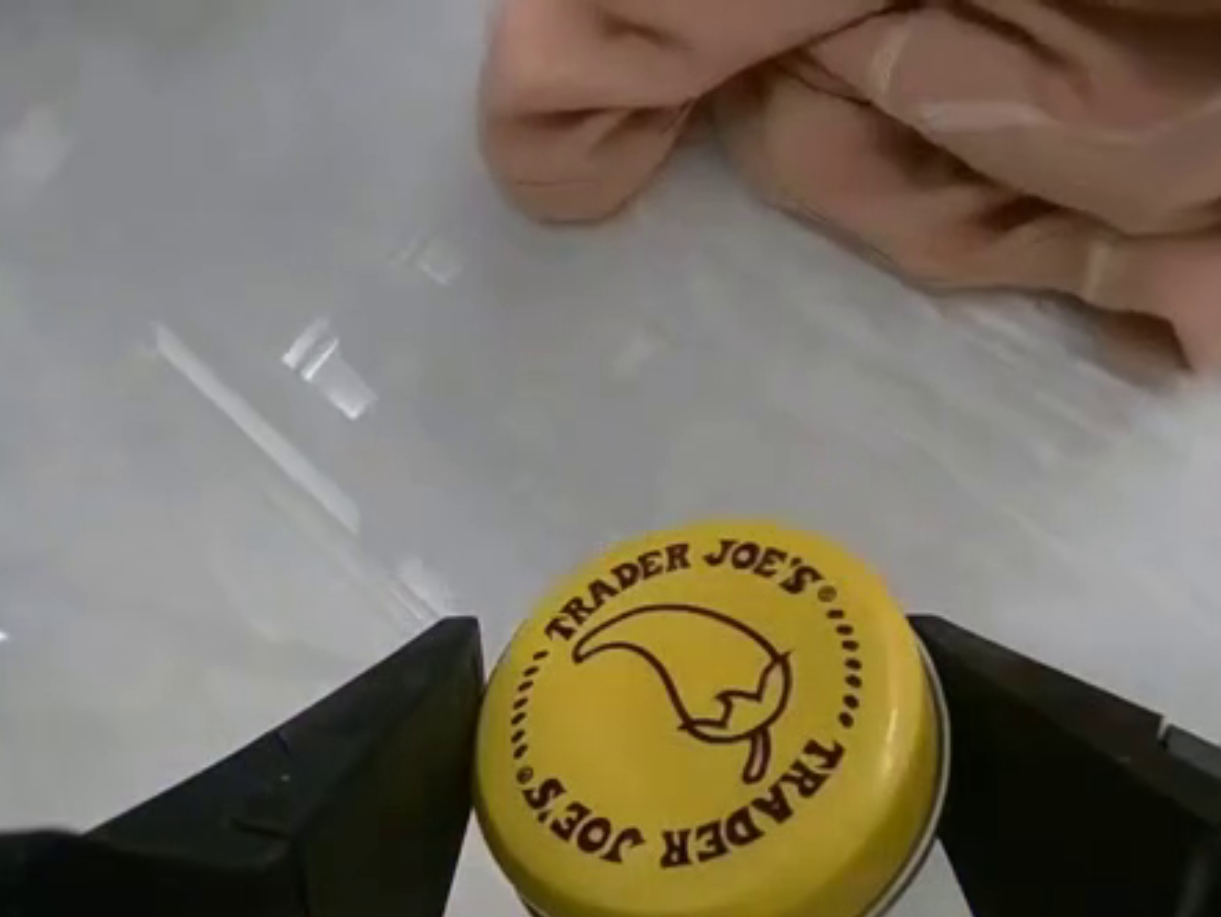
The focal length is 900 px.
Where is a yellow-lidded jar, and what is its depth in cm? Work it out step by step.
Position in the image: (714, 744)
Endpoints: (498, 861), (923, 649)
Size in pixels = √((923 - 498)² + (861 - 649)²) = 475 px
Physical size ≈ 4.5 cm
Depth = focal length × physical size / size in pixels = 900 × 4.5 / 475 = 8.5 cm
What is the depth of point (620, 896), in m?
0.077
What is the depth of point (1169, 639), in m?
0.192
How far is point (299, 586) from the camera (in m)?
0.271
